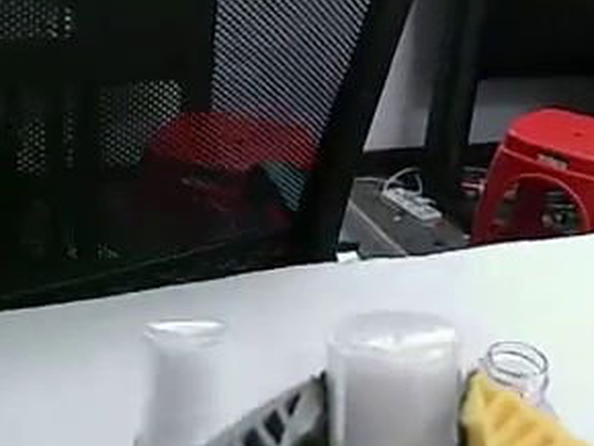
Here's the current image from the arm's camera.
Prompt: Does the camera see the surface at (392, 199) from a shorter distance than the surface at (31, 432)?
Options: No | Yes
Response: No

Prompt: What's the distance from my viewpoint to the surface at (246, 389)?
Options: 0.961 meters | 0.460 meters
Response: 0.460 meters

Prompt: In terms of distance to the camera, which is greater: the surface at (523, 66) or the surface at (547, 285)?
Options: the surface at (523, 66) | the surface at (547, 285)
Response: the surface at (523, 66)

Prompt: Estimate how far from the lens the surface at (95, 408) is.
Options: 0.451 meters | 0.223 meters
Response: 0.451 meters

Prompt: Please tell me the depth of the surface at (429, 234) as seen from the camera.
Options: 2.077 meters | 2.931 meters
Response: 2.077 meters

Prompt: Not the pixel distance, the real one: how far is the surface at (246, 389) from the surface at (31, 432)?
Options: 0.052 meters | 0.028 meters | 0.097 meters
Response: 0.097 meters

